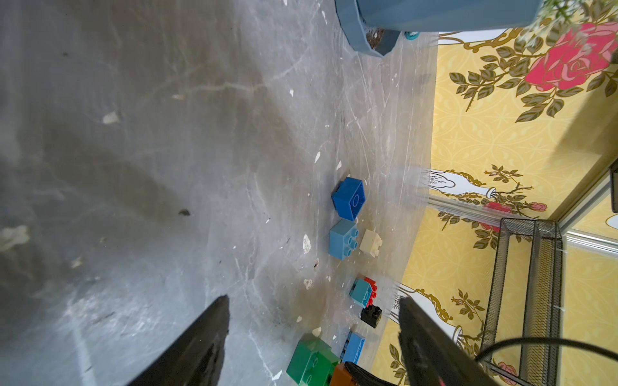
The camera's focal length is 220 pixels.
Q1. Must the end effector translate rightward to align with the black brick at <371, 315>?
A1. Yep.

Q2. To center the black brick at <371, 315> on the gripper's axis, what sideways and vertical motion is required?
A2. Right by 11.8 cm; down by 31.0 cm.

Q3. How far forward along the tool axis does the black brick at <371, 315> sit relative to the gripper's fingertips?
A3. 20.7 cm.

